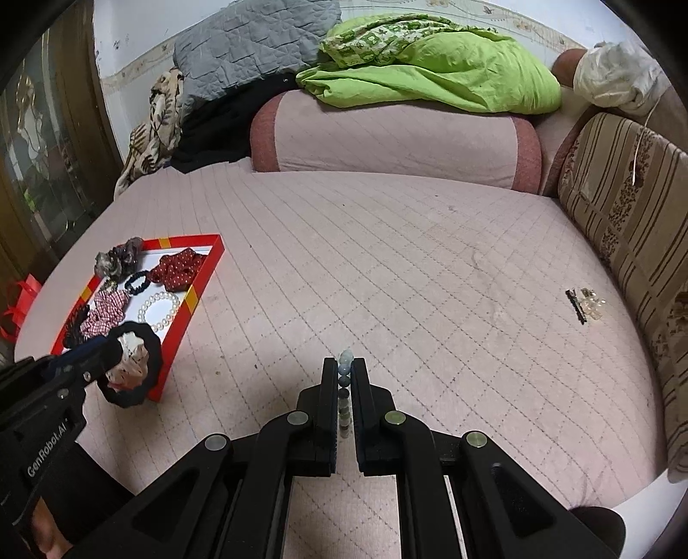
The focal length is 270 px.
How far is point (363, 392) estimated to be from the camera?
0.093 m

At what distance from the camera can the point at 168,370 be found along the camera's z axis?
9.83 inches

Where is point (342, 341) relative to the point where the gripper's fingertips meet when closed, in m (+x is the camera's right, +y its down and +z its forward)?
(0.002, 0.011, 0.151)

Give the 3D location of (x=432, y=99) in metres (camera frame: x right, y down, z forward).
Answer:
(0.227, -0.481, 0.481)

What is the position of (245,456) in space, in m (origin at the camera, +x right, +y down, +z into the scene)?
(-0.028, 0.048, 0.065)

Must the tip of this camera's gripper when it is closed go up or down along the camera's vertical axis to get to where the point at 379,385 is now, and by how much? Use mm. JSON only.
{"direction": "down", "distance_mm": 49}

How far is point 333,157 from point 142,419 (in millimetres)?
650

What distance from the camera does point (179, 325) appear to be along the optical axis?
277 millimetres

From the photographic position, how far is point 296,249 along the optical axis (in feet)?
1.270

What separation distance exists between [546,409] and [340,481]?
8.70 inches

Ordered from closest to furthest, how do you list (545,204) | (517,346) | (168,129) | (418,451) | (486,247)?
(418,451) → (517,346) → (486,247) → (545,204) → (168,129)

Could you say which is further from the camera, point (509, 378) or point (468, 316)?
point (468, 316)

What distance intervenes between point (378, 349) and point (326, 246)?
0.186m

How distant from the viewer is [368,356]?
0.878 ft

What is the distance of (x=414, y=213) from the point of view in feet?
1.450

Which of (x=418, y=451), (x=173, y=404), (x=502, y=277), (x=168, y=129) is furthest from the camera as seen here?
(x=168, y=129)

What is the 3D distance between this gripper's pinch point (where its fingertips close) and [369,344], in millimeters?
152

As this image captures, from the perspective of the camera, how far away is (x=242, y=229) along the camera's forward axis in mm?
431

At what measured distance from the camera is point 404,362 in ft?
0.851

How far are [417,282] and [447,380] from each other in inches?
5.52

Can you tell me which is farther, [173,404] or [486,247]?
[486,247]

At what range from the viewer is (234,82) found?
56.0 cm

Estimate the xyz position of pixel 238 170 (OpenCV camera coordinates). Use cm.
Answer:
(-28.2, -35.1, 63.7)

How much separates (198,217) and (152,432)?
0.426m

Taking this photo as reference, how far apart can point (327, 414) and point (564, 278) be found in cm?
45.2

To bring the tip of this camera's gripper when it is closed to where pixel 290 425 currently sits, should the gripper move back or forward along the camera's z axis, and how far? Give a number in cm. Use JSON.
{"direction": "back", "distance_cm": 5.5}

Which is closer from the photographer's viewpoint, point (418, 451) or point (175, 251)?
point (418, 451)
